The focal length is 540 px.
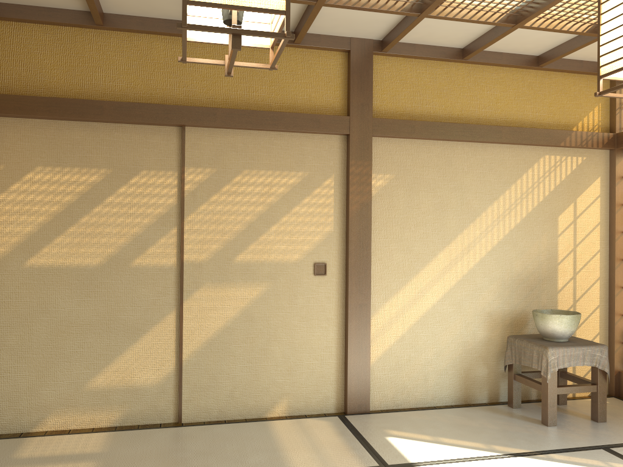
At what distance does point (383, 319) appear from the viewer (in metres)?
4.41

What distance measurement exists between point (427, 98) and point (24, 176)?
317 cm

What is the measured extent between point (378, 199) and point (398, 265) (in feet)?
1.88

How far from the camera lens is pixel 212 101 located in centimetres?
411

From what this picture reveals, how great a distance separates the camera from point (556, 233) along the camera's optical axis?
479cm

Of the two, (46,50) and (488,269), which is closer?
(46,50)

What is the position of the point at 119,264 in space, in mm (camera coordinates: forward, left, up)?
(3977, 1415, -226)

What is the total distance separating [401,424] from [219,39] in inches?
136

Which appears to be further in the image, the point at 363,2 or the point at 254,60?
the point at 254,60

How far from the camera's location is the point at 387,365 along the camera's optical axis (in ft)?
14.5

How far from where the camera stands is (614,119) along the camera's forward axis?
4.87m

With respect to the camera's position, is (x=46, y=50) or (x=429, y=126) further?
(x=429, y=126)

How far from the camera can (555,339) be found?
4.24 meters

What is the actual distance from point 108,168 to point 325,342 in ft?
6.94

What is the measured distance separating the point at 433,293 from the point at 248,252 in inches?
62.6

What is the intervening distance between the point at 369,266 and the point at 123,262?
1.88 meters

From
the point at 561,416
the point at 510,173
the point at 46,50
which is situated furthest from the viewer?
the point at 510,173

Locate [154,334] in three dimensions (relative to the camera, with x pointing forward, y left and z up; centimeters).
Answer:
(403, 117, -76)

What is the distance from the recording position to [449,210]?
4557mm

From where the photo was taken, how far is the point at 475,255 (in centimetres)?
461

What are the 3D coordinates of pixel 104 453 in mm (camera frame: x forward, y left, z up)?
(3437, 1320, -1405)

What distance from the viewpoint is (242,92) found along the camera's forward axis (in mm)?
4160

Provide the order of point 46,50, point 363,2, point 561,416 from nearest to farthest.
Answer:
point 363,2 < point 46,50 < point 561,416
